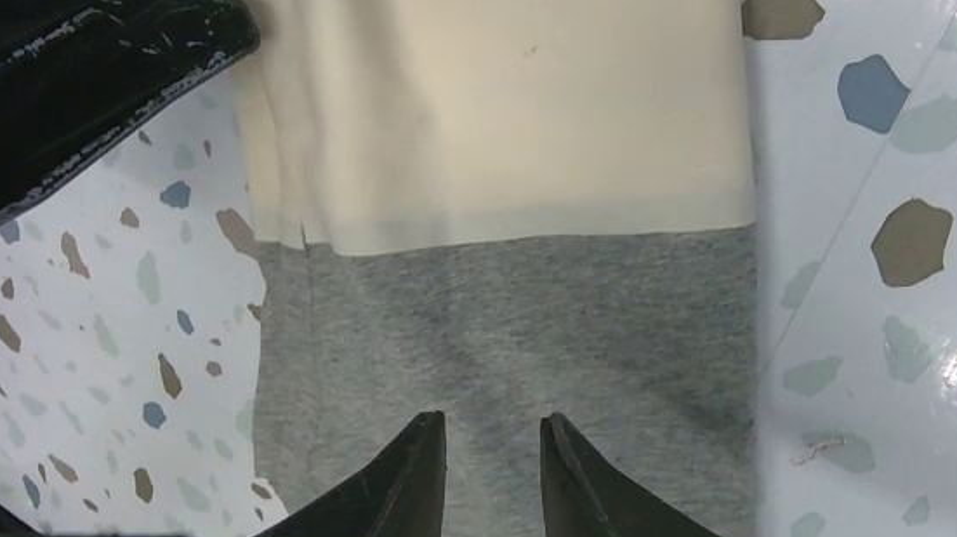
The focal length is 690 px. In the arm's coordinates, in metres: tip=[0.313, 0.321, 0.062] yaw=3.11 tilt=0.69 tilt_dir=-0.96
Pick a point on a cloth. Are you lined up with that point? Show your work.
Cloth: at (492, 113)
Going straight down, the gripper lands at: (563, 359)
Gap right in the image ≈ -0.022 m
Gap up in the image ≈ 0.063 m
Image right, in the arm's axes = (cos(yaw), sin(yaw)) = (cos(3.11), sin(3.11)) = (-1.000, 0.032)
Image up, in the arm's axes = (-sin(yaw), cos(yaw)) = (-0.032, -1.000)
Move = gap right · image right + gap up · image up = -0.022 · (-1.000, 0.032) + 0.063 · (-0.032, -1.000) = (0.020, -0.064) m
Goal = tip + move = (0.313, 0.321) + (0.020, -0.064) = (0.333, 0.257) m
Length of the move = √(0.020² + (-0.064)²) = 0.067 m
Lined up (within 0.02 m)? 0.067 ≥ 0.02, so no
